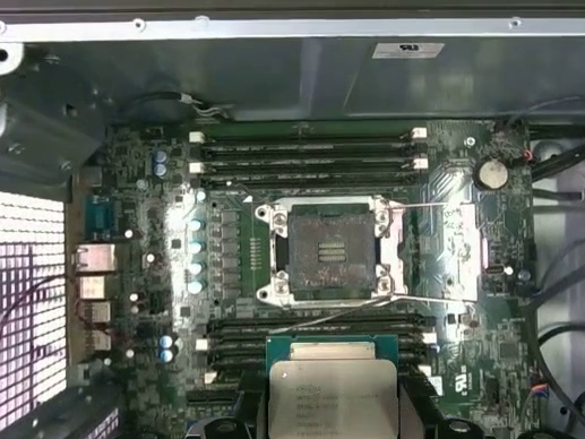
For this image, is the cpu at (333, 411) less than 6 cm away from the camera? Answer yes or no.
no
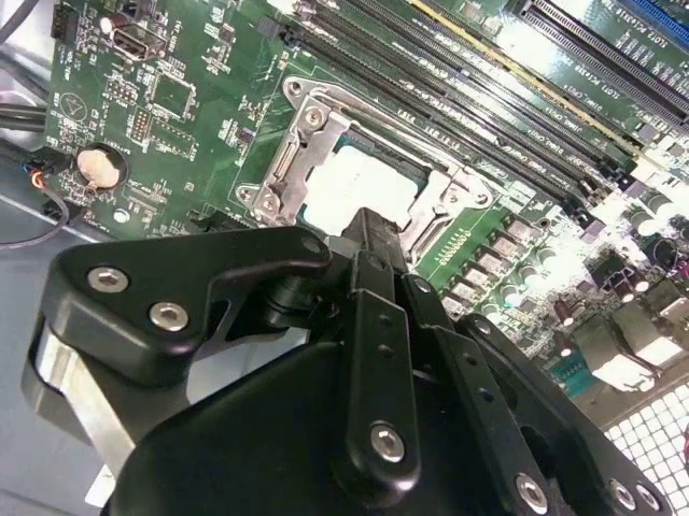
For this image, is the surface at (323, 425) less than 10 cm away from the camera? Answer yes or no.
yes
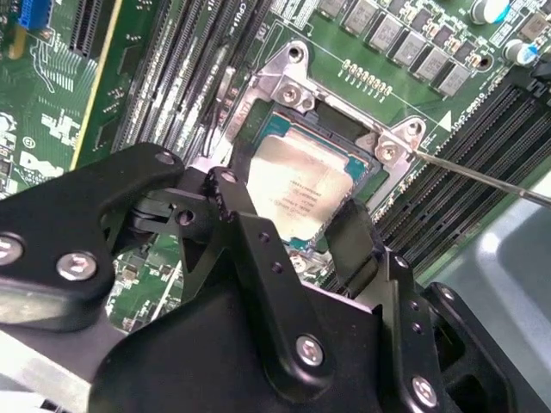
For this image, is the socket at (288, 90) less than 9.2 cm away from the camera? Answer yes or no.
no
